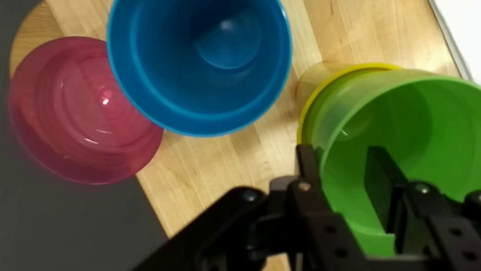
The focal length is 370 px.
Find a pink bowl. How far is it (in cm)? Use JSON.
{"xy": [84, 133], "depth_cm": 33.9}
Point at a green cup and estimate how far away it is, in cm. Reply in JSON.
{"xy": [449, 135], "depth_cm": 20.4}
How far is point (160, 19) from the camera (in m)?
0.228
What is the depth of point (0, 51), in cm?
129.6
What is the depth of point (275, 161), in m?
0.358
